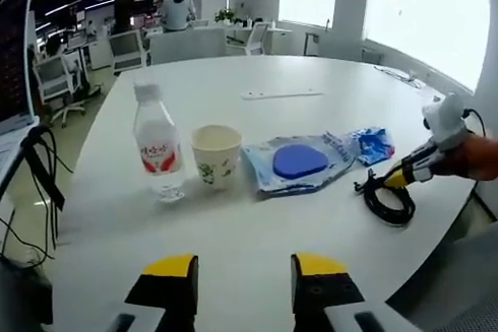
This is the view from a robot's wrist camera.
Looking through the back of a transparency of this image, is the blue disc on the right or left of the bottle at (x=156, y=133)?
left
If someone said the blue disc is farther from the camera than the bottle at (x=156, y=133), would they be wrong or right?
right
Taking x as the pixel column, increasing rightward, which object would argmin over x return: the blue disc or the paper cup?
the paper cup
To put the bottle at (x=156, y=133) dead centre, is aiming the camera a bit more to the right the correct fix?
no
